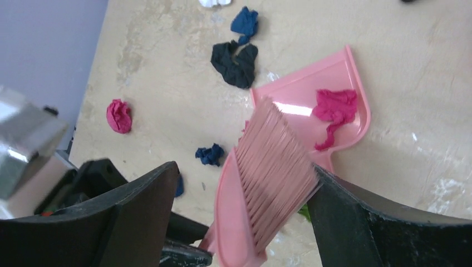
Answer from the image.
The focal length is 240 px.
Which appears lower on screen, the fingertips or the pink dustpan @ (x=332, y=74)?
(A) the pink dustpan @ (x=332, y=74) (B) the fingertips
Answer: (B) the fingertips
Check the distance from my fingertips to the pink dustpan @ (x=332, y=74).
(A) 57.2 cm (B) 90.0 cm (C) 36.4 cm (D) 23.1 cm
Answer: (D) 23.1 cm
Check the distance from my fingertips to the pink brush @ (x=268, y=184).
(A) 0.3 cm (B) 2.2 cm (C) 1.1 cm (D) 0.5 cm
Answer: (B) 2.2 cm
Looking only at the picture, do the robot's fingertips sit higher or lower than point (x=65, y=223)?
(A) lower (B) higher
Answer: (B) higher
